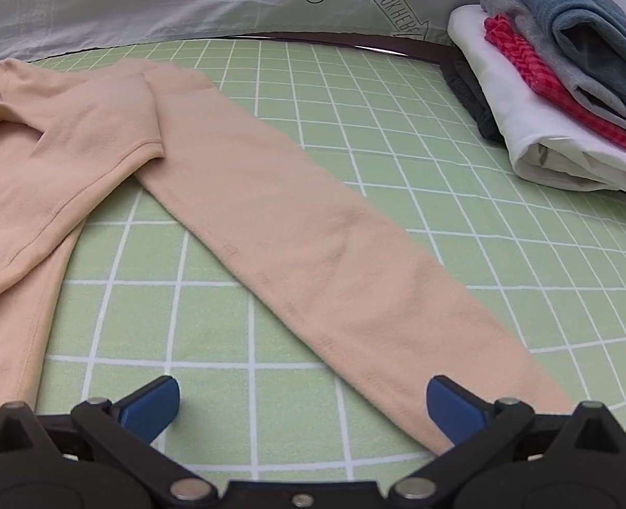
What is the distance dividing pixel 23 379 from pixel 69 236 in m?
0.095

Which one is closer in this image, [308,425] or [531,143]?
[308,425]

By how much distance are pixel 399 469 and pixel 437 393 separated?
49 millimetres

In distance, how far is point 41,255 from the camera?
0.592ft

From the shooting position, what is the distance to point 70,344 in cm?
15.4

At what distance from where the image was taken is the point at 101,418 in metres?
0.070

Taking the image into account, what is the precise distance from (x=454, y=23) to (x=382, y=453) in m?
0.542

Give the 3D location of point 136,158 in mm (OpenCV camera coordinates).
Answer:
(-114, -65, 227)

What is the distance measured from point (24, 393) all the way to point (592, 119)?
0.466 m

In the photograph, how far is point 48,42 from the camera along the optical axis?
0.443 metres

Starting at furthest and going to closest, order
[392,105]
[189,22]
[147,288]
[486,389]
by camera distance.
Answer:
[189,22] > [392,105] > [147,288] > [486,389]

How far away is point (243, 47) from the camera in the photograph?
47.4cm

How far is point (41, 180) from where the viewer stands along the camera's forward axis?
0.715 ft

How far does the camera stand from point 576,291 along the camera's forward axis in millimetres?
229

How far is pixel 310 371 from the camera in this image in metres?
0.165

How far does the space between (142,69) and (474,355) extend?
428 millimetres

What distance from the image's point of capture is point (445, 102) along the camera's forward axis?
425 millimetres

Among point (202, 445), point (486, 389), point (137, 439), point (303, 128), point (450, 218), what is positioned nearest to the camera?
point (137, 439)

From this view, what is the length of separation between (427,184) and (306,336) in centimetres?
17.3

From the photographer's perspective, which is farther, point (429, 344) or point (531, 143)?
point (531, 143)

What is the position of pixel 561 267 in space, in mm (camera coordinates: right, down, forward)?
(186, 6, 244)

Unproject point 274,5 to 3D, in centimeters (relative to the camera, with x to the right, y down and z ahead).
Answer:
(-5.3, -35.3, 45.9)

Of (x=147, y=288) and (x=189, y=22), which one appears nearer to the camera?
(x=147, y=288)
